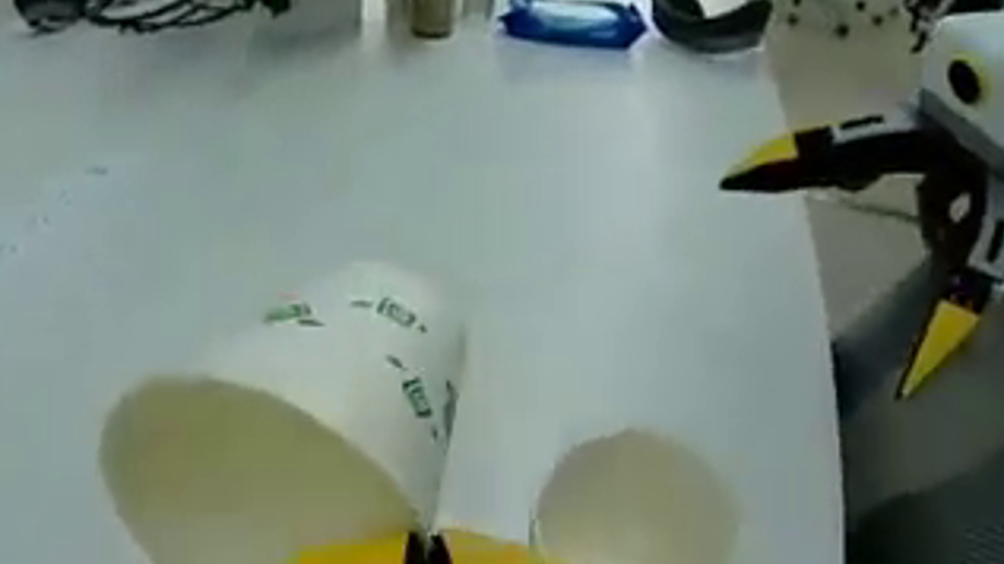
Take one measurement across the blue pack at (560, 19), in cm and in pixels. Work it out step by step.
Actual span ≈ 17.3 cm
Edge pixels: (505, 12), (644, 30)
Apparent span = √((644 - 505)² + (30 - 12)²) = 140 px
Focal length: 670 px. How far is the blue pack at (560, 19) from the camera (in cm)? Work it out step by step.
Depth = focal length · actual span / apparent span = 670 · 17.3 / 140 = 82.8 cm
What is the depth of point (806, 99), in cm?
248.3
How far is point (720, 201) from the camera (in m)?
0.505
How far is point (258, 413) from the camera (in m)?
0.110
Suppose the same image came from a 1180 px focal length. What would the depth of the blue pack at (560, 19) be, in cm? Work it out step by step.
Depth = focal length · actual span / apparent span = 1180 · 17.3 / 140 = 145.8 cm
